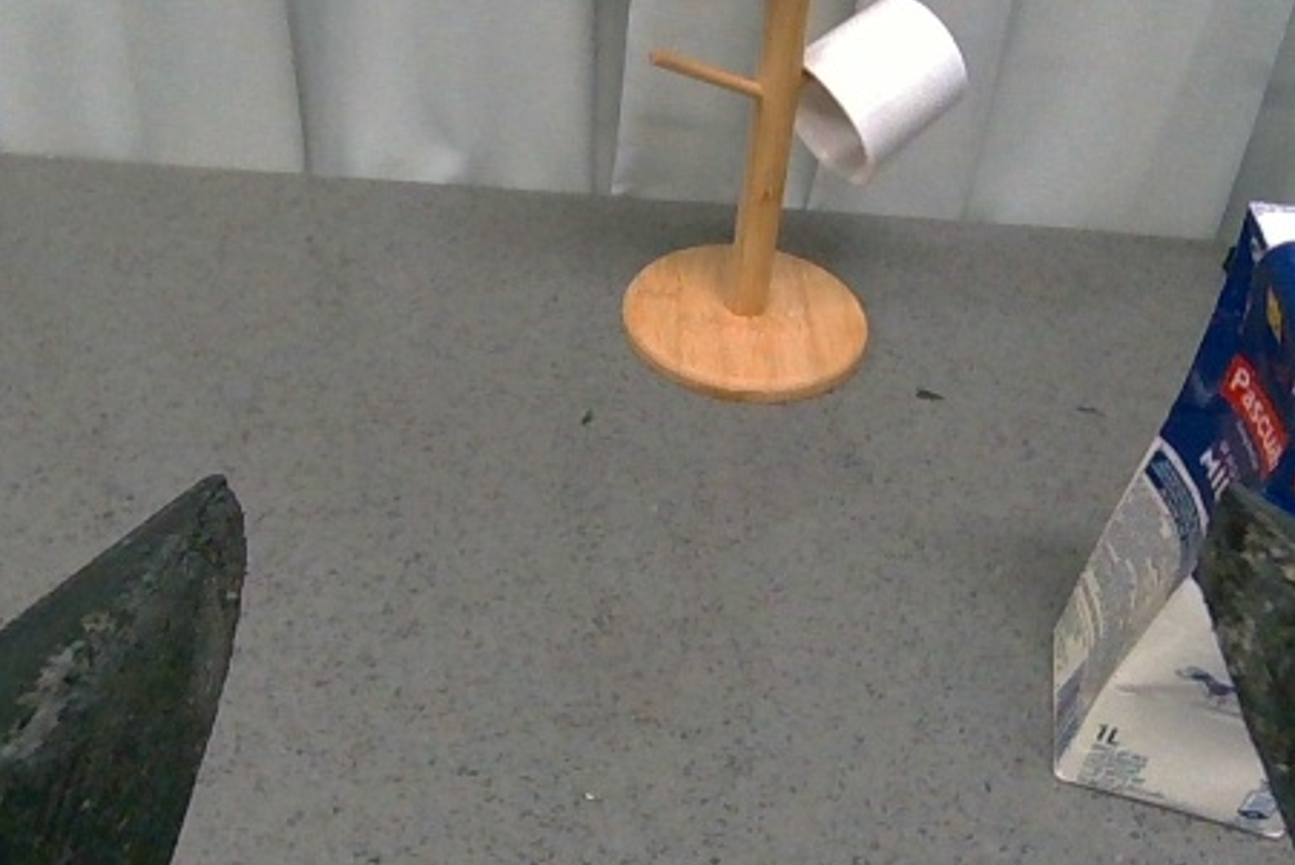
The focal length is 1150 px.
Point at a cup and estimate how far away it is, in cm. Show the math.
Location: (885, 70)
Endpoints: (807, 142), (939, 23)
Span in the image = √((939 − 807)² + (142 − 23)²) = 178 px
Physical span ≈ 8.8 cm
Distance = focal length × physical span / span in the image = 1150 × 8.8 / 178 = 56.9 cm
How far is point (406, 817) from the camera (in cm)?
37.3
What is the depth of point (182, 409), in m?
0.54
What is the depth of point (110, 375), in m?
0.56
